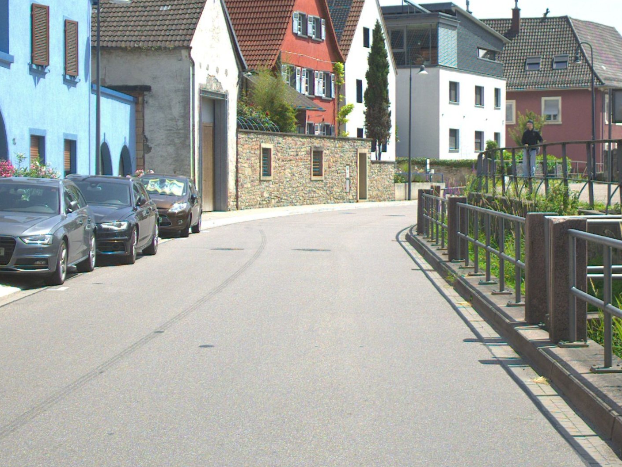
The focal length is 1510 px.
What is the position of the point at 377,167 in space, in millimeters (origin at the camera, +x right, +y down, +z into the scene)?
(3027, -2977, 69296)

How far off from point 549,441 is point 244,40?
46.0 m

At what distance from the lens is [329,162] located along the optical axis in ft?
212

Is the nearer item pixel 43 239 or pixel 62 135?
pixel 43 239

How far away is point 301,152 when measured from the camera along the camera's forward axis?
61.0 metres

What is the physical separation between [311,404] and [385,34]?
67941 mm

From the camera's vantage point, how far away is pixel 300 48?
67.2 meters

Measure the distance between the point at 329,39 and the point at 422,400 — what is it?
60.5 m

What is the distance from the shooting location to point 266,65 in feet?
215

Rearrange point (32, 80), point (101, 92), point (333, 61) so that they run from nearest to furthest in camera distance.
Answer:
1. point (32, 80)
2. point (101, 92)
3. point (333, 61)

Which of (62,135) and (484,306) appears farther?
(62,135)

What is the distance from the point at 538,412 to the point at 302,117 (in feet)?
168

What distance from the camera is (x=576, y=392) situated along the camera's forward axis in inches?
450

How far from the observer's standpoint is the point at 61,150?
37.6m

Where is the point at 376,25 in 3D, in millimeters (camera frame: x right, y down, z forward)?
(3323, -10438, 76556)

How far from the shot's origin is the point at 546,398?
449 inches

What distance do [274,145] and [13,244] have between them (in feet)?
124

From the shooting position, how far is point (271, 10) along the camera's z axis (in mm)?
68112

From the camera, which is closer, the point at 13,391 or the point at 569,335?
the point at 13,391

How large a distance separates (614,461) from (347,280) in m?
14.2

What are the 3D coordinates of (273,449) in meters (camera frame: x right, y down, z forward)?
(-0.23, 1.29, 9.07)

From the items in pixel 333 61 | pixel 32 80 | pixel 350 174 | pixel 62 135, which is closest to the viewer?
pixel 32 80

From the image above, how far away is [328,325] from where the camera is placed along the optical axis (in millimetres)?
16362
